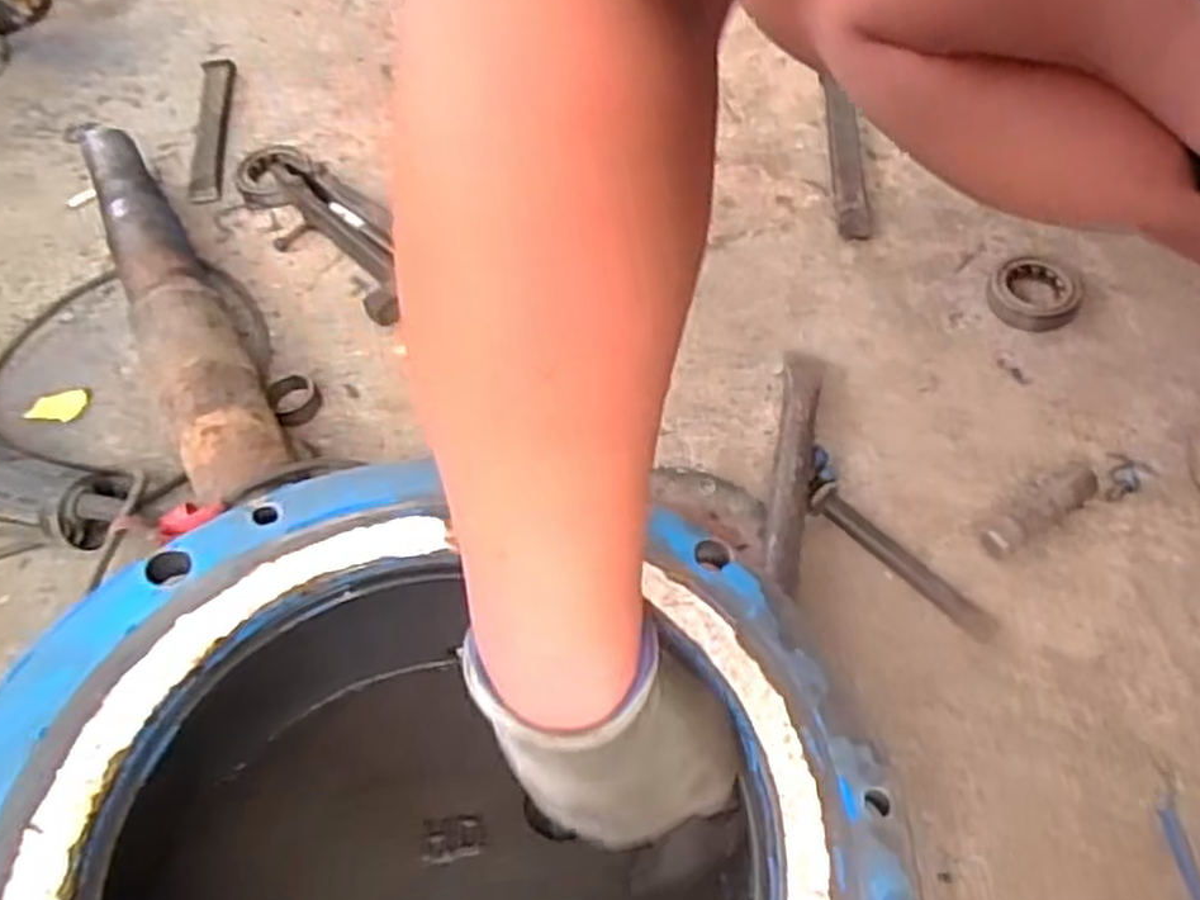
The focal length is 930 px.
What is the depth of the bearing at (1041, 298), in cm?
75.3
